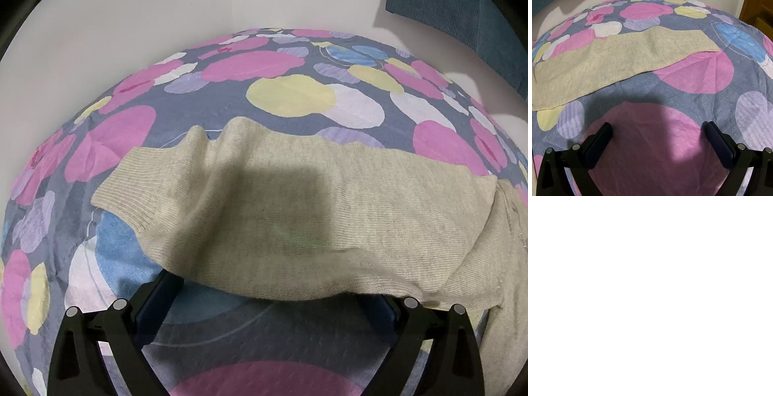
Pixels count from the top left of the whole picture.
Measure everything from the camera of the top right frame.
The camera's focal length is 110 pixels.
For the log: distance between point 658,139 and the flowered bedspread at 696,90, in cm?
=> Approx. 6.5 cm.
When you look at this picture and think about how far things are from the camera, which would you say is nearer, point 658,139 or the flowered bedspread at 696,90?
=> Point 658,139.
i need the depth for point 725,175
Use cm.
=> Approx. 6.8 cm.
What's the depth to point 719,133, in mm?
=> Approx. 76 mm.
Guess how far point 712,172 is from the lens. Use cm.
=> Approx. 7.3 cm.
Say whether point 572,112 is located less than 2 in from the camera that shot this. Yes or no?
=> No.
